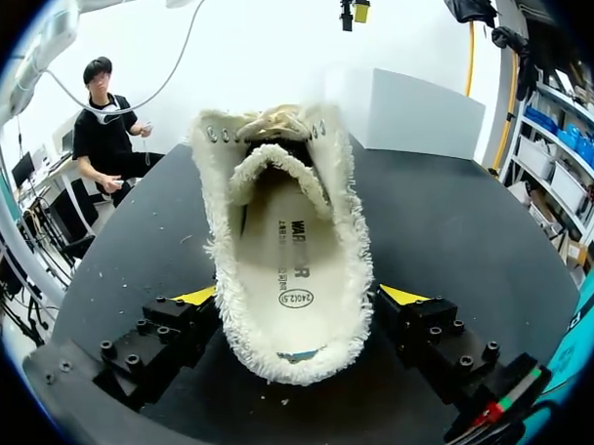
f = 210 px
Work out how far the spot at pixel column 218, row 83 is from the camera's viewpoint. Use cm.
Somewhere near 120.5 cm.
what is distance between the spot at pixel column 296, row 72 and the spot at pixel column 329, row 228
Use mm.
Roughly 1514 mm.
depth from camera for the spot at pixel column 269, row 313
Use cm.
About 9.1 cm.
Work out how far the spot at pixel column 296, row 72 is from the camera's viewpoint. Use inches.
Roughly 47.0 in.
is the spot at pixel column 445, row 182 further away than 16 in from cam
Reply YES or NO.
NO
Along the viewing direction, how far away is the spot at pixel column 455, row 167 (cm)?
Somewhere near 29.0 cm.
